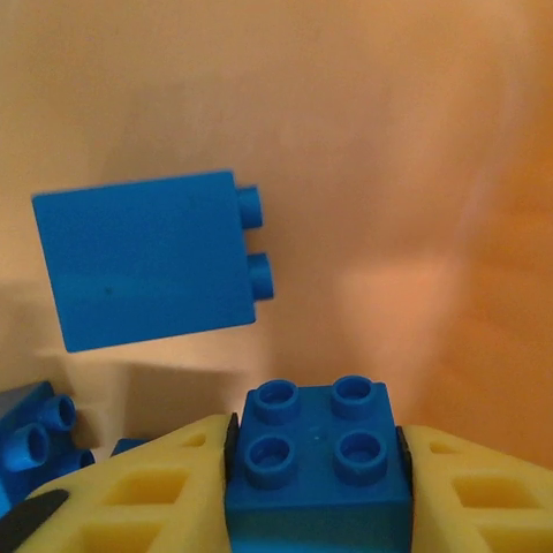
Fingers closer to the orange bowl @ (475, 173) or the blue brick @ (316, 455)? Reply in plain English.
Between the blue brick @ (316, 455) and the orange bowl @ (475, 173), the closer to the fingers is the blue brick.

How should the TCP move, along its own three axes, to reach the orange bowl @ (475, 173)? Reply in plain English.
The TCP reaches the orange bowl @ (475, 173) after a tool-frame translation of 0.044 m to the right, 0.043 m up and 0.061 m forward.

